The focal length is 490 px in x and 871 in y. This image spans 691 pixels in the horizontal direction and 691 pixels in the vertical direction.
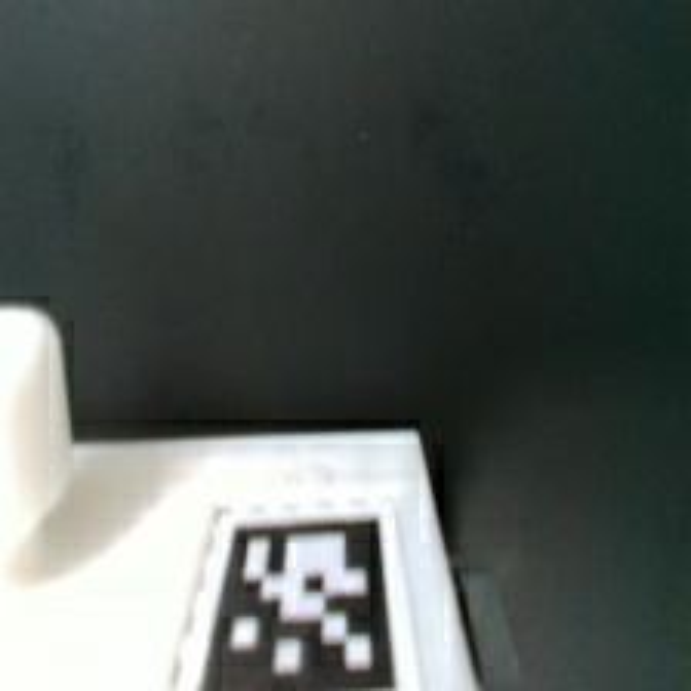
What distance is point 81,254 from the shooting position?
0.09 meters

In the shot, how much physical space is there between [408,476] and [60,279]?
6.3 centimetres

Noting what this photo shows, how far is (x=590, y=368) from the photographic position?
89mm

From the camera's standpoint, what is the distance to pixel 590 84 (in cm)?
8.2

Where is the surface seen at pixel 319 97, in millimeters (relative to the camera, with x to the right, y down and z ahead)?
(-5, -23, 81)

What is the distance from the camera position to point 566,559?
0.09m

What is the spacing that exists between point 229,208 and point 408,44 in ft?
0.11

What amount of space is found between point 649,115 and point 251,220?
0.224 ft

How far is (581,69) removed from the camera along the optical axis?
0.08 metres

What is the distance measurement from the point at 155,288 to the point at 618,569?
0.301 ft

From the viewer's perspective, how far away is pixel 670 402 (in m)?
0.09

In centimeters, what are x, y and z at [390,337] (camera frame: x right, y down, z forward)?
(0.7, 0.0, 8.7)

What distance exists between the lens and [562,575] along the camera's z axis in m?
0.10

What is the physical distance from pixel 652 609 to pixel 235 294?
87mm

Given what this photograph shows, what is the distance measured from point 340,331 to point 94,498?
0.136ft

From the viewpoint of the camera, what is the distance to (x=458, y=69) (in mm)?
81

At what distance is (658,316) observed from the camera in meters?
0.09

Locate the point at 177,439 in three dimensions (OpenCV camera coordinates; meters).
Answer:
(-0.032, 0.010, 0.090)
